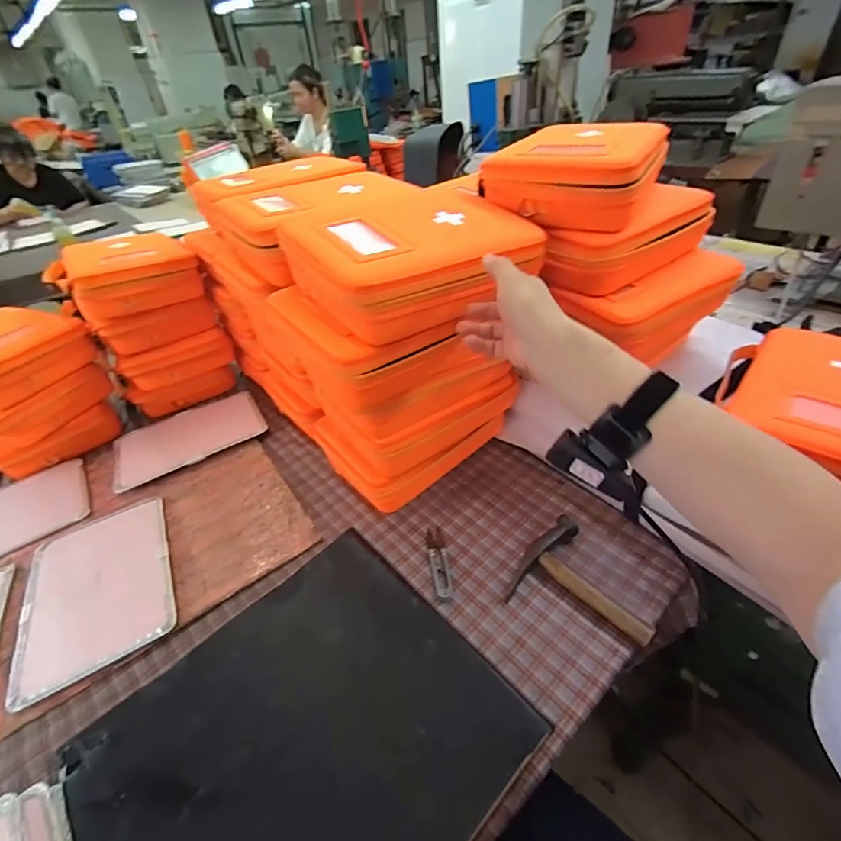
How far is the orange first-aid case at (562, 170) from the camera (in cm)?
53.9
